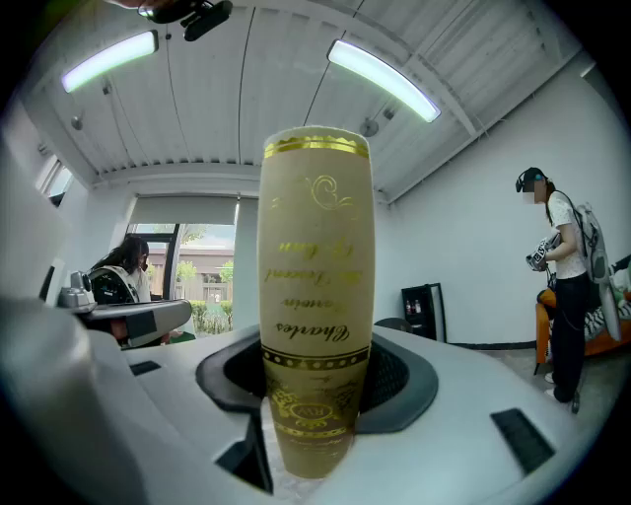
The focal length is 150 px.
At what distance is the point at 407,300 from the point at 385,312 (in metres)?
0.38

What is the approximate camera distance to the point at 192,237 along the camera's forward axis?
67.26 inches

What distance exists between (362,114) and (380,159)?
2.732ft

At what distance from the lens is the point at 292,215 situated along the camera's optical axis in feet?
0.20

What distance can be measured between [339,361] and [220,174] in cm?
239.0

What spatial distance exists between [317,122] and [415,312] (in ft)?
9.16

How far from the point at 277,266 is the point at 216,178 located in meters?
2.42

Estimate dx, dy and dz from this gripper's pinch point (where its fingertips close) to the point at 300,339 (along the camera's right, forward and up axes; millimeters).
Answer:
(0, -46, 13)

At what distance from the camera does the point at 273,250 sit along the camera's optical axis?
6.5cm

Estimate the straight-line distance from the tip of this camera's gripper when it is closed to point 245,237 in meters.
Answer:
2.03

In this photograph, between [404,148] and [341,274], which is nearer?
[341,274]

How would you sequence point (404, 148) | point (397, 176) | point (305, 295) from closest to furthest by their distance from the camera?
point (305, 295), point (404, 148), point (397, 176)

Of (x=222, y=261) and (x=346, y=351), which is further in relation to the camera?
(x=222, y=261)

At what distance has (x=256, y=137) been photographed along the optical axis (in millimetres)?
1495

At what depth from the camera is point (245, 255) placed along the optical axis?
1.82 metres

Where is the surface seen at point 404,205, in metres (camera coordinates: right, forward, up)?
(1.762, 2.611, 0.890)

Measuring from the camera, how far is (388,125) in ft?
4.70

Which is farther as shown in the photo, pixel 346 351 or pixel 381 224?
pixel 381 224

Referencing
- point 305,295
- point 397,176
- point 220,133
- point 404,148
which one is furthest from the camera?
point 397,176

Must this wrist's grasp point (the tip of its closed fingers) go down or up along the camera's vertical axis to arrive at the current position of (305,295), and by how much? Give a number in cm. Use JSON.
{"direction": "up", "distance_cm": 3.4}

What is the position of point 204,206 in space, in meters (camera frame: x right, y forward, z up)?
(-1.579, 1.795, 0.631)

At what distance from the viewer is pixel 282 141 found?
0.204 feet

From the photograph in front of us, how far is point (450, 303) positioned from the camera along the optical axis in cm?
172.9

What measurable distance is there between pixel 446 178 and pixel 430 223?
2.622 ft

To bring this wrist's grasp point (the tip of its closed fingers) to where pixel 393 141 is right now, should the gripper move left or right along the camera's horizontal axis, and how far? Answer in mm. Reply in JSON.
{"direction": "right", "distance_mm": 1102}

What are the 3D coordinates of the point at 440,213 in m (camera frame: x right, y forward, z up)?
(2.020, 1.955, 0.603)

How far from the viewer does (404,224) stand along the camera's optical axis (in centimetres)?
261.4
